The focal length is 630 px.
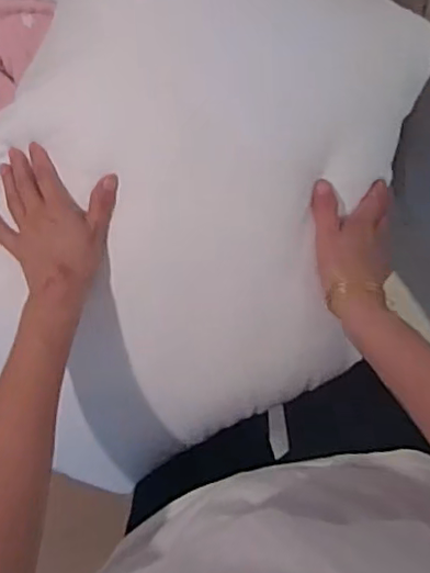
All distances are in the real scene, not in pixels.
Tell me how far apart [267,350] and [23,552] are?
10.38 inches

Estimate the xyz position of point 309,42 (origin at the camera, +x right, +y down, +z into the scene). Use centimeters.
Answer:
(8.4, -22.0, 54.9)

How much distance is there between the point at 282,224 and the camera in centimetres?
54.7

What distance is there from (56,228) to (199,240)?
124 mm

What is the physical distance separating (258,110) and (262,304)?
0.553ft

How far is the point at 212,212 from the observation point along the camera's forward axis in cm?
54.2

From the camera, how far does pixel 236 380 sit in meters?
0.588

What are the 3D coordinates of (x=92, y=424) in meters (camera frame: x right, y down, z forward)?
(-0.114, 0.120, 0.585)

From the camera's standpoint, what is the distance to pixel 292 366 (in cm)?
58.8

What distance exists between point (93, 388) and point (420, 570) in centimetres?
30.1

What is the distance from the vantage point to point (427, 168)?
1.260 metres

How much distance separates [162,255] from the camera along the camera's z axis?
536 millimetres

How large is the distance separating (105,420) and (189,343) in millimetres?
106

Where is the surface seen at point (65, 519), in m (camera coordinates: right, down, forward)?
(-0.163, 0.239, 0.694)

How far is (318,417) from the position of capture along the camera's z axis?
720 millimetres

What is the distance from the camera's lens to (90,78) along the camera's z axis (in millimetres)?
526

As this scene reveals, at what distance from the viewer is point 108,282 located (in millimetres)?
521
